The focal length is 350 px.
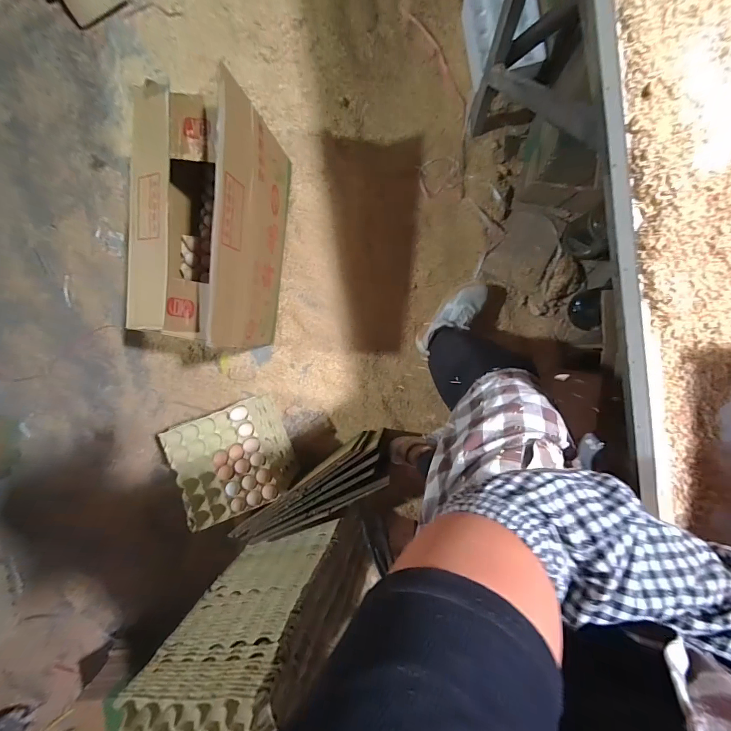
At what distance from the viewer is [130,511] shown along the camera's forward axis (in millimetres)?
1374

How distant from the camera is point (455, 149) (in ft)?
3.79

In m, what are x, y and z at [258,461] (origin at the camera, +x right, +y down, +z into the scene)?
(-0.311, 0.280, 1.032)

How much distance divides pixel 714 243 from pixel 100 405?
168.1 centimetres

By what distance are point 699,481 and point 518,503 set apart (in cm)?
34.2

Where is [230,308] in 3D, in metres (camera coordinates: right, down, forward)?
(-0.329, -0.139, 0.864)

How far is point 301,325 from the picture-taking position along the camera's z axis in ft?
4.09

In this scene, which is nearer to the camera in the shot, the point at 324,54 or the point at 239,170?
the point at 239,170

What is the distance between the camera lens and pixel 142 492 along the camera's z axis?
4.548 ft

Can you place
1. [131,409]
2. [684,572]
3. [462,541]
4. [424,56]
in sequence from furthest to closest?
[131,409] → [424,56] → [684,572] → [462,541]

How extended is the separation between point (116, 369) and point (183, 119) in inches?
35.51

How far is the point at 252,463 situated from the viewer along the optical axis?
1029mm

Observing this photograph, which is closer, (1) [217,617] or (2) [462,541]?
(2) [462,541]

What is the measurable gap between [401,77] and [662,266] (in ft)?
3.90

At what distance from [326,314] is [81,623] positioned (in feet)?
5.20

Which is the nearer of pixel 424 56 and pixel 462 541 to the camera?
pixel 462 541

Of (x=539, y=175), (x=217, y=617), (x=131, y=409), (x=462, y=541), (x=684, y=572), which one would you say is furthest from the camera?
(x=131, y=409)

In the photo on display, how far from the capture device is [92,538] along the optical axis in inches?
51.69

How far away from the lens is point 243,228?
0.88 meters

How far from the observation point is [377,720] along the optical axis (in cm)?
10.9

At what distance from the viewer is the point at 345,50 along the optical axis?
1.20m

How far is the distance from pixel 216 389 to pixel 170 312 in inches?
16.29

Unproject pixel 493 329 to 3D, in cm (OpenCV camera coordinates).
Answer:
(42.9, -12.2, 118.5)
